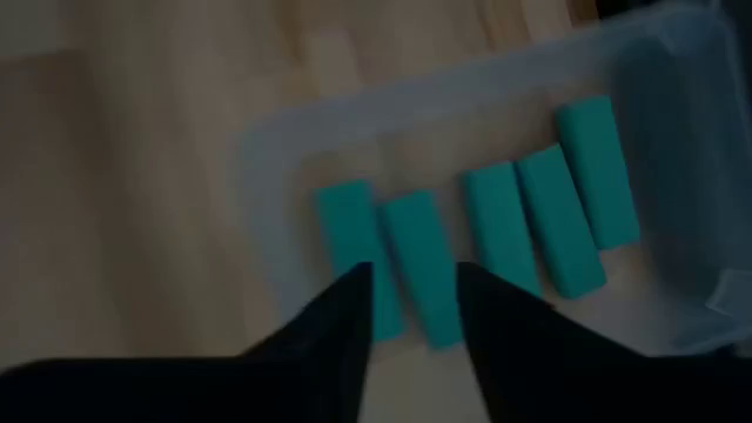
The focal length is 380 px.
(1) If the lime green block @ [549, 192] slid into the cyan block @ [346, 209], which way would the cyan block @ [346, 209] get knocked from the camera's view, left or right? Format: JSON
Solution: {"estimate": "left"}
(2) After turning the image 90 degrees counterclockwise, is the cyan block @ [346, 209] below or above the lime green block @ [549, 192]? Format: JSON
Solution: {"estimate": "below"}
